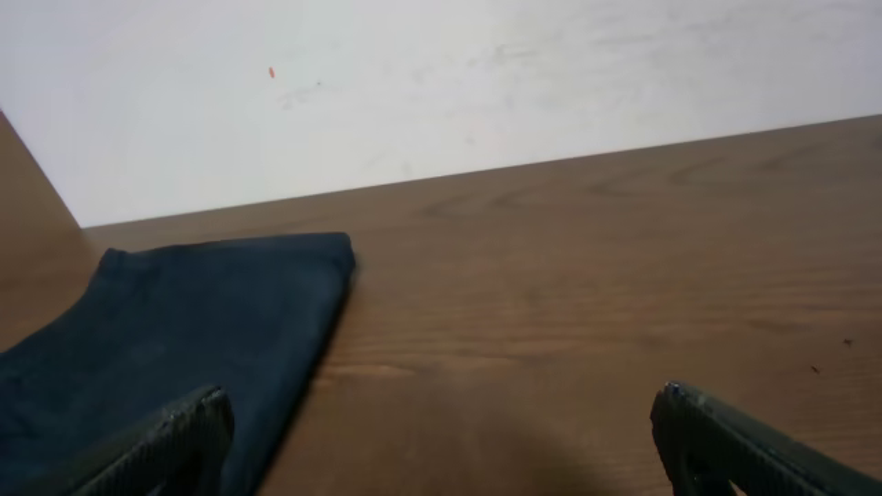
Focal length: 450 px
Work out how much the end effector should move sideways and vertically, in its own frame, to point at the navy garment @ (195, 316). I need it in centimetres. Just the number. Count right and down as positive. -19.8, 13.1
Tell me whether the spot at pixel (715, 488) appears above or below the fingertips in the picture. below
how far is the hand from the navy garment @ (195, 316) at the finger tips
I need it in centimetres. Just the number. 32.5
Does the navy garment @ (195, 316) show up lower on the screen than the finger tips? no
